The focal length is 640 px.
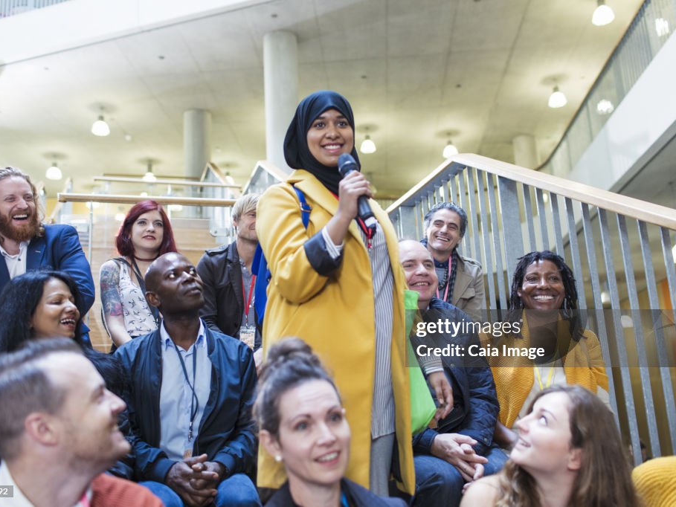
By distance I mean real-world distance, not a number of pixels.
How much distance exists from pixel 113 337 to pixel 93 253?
9.69ft

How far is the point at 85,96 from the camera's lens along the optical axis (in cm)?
1119

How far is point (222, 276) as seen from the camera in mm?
3160

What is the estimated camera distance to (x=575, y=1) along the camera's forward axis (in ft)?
29.1

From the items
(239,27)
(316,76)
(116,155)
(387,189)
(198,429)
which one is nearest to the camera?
(198,429)

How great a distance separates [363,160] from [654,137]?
821cm

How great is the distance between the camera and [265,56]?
9.06 meters

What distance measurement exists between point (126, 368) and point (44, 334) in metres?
0.31

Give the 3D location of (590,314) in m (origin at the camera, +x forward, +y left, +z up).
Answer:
(2.76, -1.08, -0.26)

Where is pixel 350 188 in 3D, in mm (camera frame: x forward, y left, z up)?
(1719, -34, 175)

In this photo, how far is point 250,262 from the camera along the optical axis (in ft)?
10.7

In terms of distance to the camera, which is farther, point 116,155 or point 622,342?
point 116,155

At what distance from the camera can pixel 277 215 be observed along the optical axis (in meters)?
1.88

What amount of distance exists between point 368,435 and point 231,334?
144cm

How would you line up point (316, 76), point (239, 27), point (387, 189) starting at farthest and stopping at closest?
1. point (387, 189)
2. point (316, 76)
3. point (239, 27)

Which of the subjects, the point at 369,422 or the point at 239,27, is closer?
the point at 369,422

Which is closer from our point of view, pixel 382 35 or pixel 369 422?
pixel 369 422

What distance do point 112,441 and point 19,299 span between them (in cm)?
104

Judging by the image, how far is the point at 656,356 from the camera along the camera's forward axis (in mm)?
2461

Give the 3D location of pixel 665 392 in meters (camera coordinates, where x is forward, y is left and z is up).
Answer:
(2.37, -1.21, -0.51)

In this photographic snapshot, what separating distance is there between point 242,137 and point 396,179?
16.2ft

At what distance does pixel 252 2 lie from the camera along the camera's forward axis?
8394 mm

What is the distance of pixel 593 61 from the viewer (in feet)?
35.8
